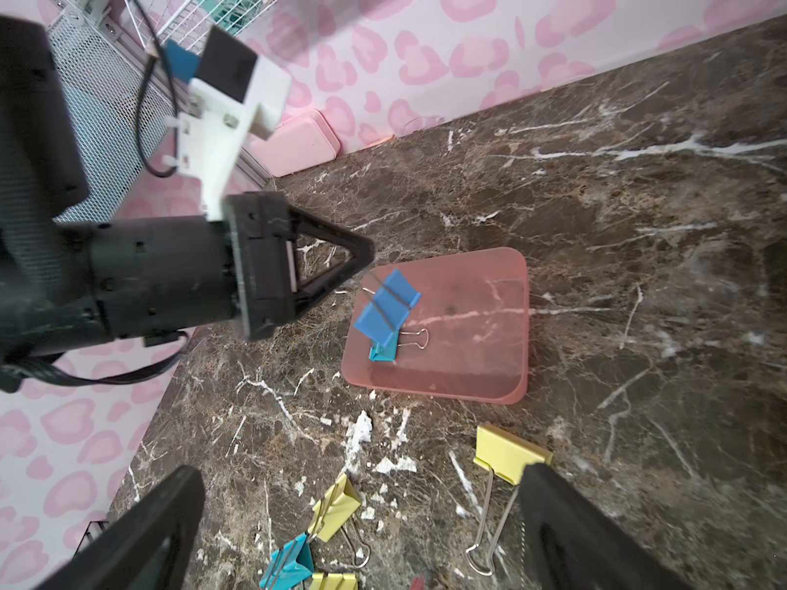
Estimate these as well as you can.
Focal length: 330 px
Question: So that the arms' paths don't cross, which object should the left-hand arm in the image handle, the blue binder clip @ x=387, y=308 or the yellow clip @ x=509, y=452?
Answer: The blue binder clip.

Question: To guard the blue binder clip @ x=387, y=308 against a sideways collision with the yellow clip @ x=509, y=452, on which side of the blue binder clip @ x=387, y=308 should a bumper go, right or left?
Answer: Right.

